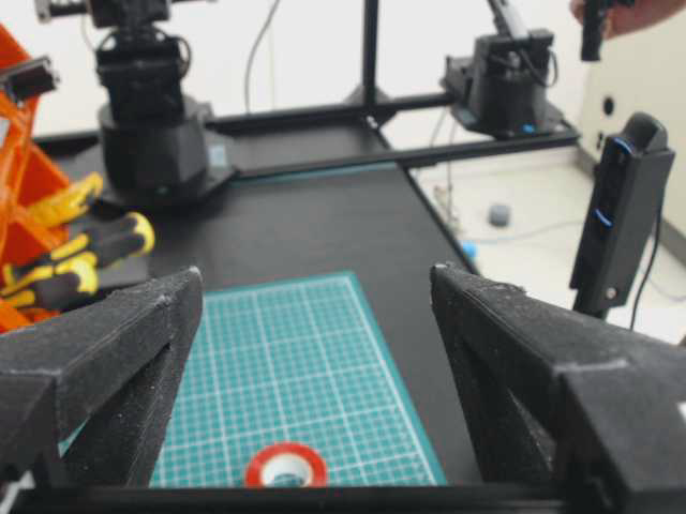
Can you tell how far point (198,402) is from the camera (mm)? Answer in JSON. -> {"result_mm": 572}
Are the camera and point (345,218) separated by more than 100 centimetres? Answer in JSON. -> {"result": false}
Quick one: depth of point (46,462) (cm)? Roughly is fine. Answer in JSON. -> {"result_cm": 9}
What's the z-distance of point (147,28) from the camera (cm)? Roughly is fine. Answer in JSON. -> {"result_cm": 79}
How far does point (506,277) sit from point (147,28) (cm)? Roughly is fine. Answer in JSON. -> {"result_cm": 128}
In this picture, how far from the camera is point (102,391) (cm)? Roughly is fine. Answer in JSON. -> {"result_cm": 11}
